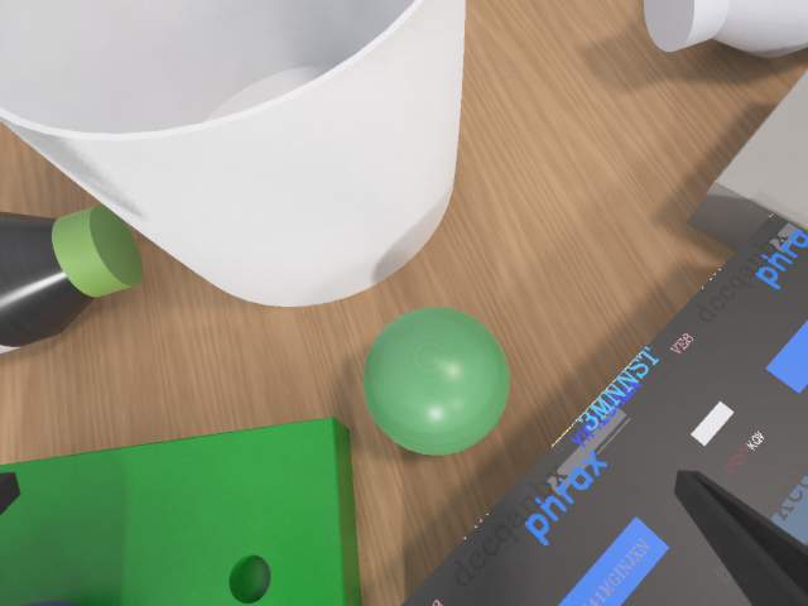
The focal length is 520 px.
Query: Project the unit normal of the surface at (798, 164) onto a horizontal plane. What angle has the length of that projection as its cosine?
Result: ~90°.
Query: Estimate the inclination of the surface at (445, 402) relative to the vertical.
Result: ~55°.
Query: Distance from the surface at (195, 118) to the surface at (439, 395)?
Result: ~173mm.
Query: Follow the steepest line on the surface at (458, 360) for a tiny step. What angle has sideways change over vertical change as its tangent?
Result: ~68°.
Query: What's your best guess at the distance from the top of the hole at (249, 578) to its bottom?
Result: ~9mm.
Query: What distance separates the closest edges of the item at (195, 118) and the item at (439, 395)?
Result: ~25mm.
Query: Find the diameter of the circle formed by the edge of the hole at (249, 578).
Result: ~11mm.
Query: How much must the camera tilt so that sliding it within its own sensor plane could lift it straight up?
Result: ~65°.
